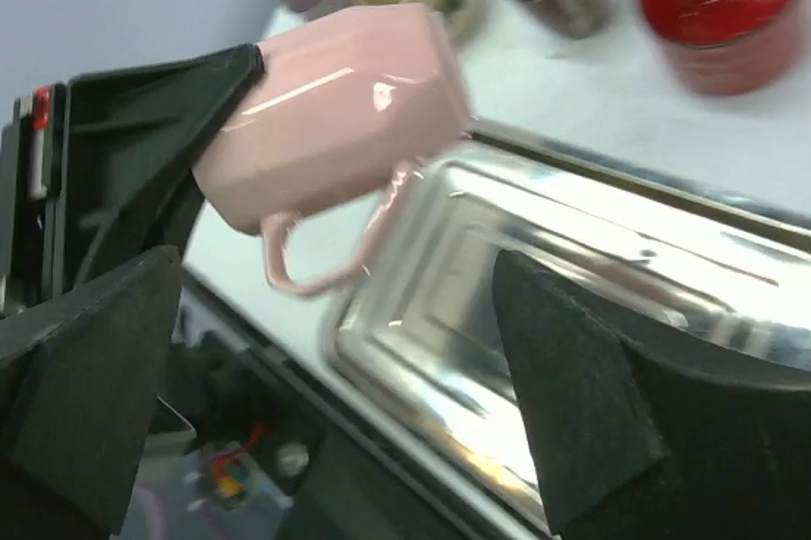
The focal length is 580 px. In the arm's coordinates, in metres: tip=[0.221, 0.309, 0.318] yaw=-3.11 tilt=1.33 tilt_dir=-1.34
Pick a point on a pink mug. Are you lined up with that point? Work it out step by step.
Pink mug: pixel (358, 99)
Where the gripper would land if it went straight down: (635, 360)
Gap right in the image ≈ -0.022 m
Gap up in the image ≈ 0.075 m
Image right, in the arm's axes = (cos(yaw), sin(yaw)) = (cos(-3.11), sin(-3.11)) = (-1.000, -0.032)
Image up, in the arm's axes = (-sin(yaw), cos(yaw)) = (0.032, -1.000)
Move = gap right × image right + gap up × image up = -0.022 × (-1.000, -0.032) + 0.075 × (0.032, -1.000) = (0.024, -0.074) m
Goal = tip + move = (0.221, 0.309) + (0.024, -0.074) = (0.245, 0.235) m
Length of the move = √(0.024² + (-0.074)²) = 0.078 m
Lined up (within 0.02 m)? 0.078 ≥ 0.02, so no
